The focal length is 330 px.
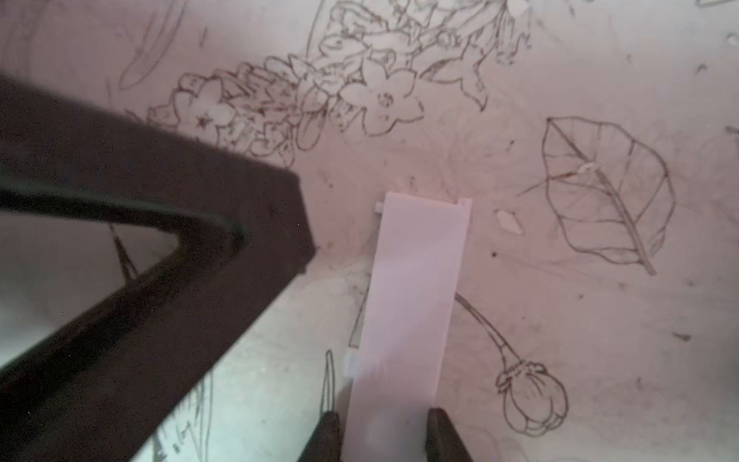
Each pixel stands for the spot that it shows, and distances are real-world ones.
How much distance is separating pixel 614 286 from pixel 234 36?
127 mm

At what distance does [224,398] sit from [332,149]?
0.076 metres

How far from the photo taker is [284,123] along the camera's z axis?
0.096 m

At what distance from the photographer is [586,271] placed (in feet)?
0.299

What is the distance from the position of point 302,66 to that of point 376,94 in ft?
0.073

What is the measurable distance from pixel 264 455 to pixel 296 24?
11.8 cm

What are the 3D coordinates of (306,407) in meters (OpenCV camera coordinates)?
(-0.019, 0.049, 0.097)

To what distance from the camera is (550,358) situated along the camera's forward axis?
9.2 centimetres

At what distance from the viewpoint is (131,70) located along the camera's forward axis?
0.322 feet

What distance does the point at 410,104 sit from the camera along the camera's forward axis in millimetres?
93

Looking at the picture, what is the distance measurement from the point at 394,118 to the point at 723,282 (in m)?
0.104

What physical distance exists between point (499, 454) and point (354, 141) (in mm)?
96

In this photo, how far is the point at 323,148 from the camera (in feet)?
0.312

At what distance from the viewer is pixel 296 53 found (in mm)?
95

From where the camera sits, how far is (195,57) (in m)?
0.097

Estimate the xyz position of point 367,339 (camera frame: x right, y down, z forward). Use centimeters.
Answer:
(0.0, 3.0, 9.4)

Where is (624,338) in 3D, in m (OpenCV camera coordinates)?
(0.074, 0.029, 0.091)

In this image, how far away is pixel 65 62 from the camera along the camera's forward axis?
9.9 cm
